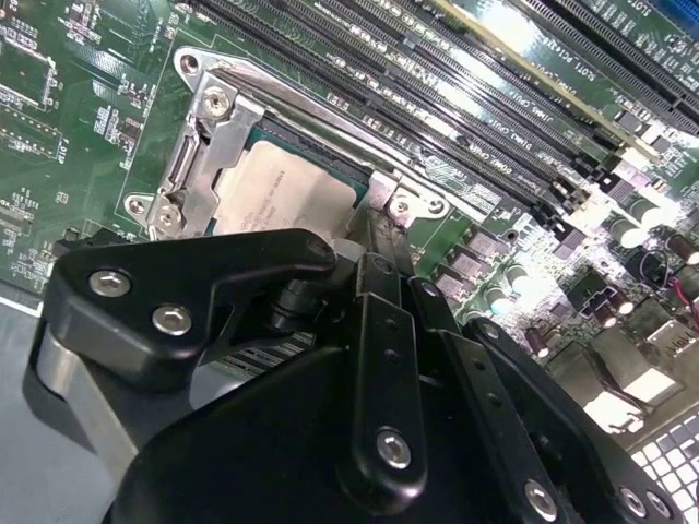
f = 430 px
distance from the green motherboard at pixel (66, 121) to the spot at (105, 297):
111 mm
the green motherboard at pixel (66, 121) range from camera:
146 mm
the pale silvery square cpu at pixel (296, 197) camera distance:
151 mm
range to the spot at (105, 297):
68 mm
range to the spot at (663, 403):
170 mm
extra depth of the spot at (647, 212) over the spot at (244, 281):
60 mm
